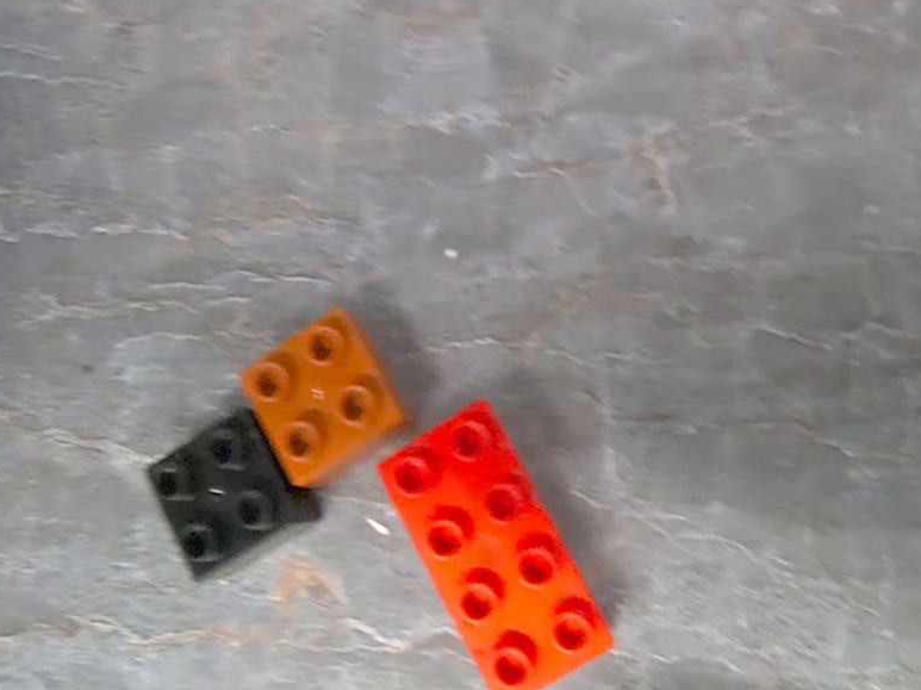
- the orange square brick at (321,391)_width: 3.3 centimeters.
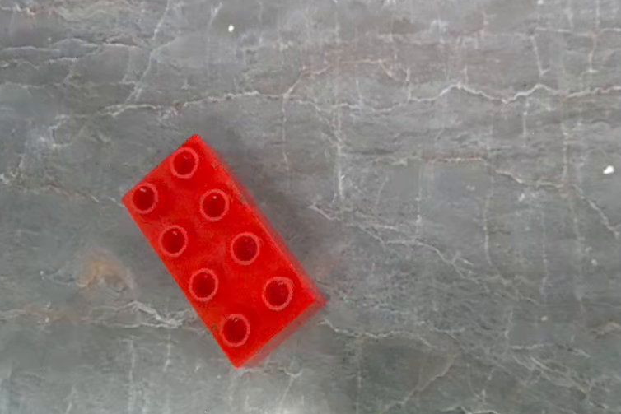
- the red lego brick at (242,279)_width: 3.3 centimeters.
